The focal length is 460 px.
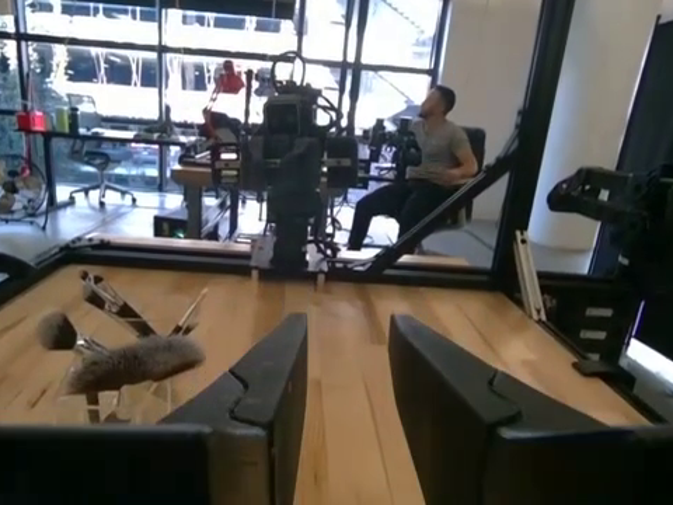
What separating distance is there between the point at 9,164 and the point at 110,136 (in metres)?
0.866

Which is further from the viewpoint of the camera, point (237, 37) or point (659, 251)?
point (237, 37)

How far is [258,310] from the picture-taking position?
620 mm

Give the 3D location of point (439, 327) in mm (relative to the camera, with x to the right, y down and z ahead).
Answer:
(139, 102, 623)

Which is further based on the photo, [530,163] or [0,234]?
[0,234]

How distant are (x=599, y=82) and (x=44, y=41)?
439.7 cm

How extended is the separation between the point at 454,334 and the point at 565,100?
366.8 centimetres

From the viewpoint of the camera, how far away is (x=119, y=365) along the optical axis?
0.769ft

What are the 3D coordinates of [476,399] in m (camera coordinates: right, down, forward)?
(0.020, 0.021, 0.067)

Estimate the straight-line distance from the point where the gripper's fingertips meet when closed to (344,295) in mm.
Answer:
595

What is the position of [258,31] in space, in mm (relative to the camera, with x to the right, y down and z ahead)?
(-649, -1836, 3747)

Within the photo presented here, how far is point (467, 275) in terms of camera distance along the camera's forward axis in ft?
2.617

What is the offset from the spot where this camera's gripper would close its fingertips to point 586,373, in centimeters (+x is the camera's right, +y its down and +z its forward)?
(28.3, 11.9, 42.4)

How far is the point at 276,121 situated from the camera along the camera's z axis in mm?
572

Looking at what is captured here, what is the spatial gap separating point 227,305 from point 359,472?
33.7 centimetres

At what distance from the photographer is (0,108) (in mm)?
3653

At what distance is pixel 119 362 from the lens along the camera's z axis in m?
0.234

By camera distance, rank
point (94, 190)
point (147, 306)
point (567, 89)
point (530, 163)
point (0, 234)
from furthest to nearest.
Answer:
point (94, 190)
point (567, 89)
point (0, 234)
point (530, 163)
point (147, 306)

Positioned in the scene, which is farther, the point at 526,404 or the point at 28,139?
the point at 28,139

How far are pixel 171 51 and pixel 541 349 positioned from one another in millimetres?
3924

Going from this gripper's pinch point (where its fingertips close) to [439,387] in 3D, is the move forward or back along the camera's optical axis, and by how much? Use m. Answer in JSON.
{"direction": "back", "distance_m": 0.033}

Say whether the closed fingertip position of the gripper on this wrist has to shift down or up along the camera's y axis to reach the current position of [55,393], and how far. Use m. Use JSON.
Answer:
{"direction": "down", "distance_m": 0.109}

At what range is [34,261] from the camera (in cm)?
65.6

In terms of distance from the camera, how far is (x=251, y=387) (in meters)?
0.067

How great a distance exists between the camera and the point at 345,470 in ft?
1.150

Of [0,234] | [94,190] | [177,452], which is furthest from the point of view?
[94,190]

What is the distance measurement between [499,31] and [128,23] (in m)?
3.041
